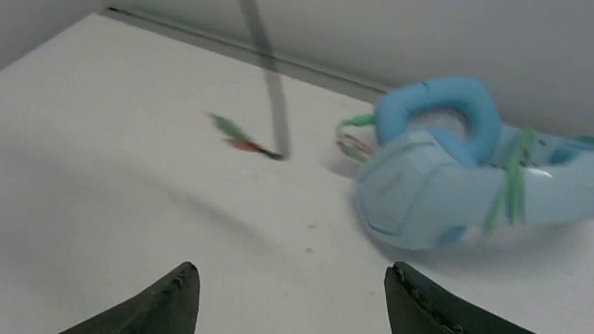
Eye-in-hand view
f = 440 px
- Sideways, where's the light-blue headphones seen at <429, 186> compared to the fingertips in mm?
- right by 97 millimetres
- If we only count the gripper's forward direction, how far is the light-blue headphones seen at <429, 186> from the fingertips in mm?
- 135 millimetres
